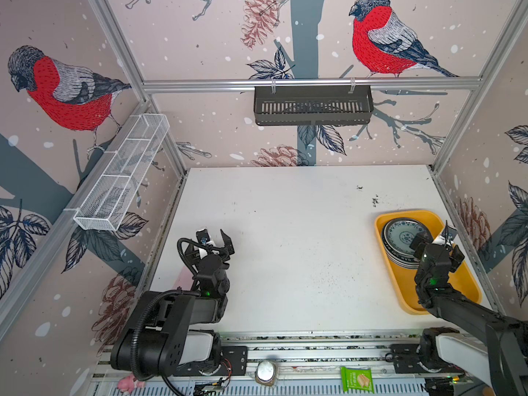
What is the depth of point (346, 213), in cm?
108.9
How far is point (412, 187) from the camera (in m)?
1.160
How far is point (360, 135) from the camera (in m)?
1.148
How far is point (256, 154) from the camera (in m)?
1.217
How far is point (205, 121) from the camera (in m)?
1.082
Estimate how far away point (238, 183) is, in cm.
118.6
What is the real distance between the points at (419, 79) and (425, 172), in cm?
44.7
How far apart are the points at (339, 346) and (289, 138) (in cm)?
79.7
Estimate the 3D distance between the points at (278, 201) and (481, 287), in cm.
77.4
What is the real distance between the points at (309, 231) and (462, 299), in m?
0.541
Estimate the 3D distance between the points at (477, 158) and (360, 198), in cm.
44.8
